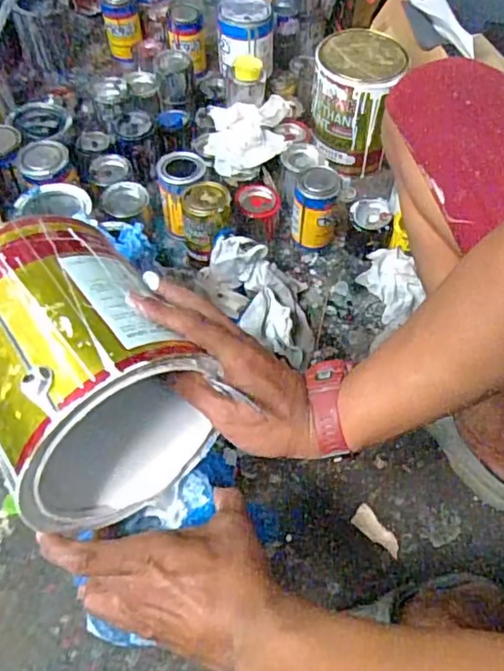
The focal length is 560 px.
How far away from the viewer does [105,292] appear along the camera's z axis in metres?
0.44

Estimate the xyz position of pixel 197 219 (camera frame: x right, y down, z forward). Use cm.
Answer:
(-7.6, -17.4, 81.7)

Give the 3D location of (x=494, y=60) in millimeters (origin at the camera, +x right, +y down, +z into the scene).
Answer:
(480, -546, 999)

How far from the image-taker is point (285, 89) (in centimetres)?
106.6

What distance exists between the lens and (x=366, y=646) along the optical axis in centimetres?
31.4

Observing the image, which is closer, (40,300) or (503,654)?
(503,654)

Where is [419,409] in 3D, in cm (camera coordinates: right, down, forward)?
(11.9, 4.9, 39.5)

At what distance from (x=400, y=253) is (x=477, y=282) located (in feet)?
1.80

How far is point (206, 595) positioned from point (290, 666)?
8.4 cm

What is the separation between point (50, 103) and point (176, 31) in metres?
0.32

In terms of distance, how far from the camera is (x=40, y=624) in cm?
68.4

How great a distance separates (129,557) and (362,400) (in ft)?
0.63

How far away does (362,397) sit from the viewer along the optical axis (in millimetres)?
420

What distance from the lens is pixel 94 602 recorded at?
1.477ft

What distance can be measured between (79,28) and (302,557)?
3.760 feet

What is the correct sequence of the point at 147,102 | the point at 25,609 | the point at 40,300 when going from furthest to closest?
1. the point at 147,102
2. the point at 25,609
3. the point at 40,300

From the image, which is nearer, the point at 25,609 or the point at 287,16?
the point at 25,609

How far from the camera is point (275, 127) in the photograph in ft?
3.24

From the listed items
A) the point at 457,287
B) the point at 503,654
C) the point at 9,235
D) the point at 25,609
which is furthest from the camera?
the point at 25,609

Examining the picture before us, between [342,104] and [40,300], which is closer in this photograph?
[40,300]

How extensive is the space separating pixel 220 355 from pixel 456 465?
450 millimetres

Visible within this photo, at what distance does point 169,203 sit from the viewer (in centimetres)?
89.2

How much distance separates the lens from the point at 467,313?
0.35m
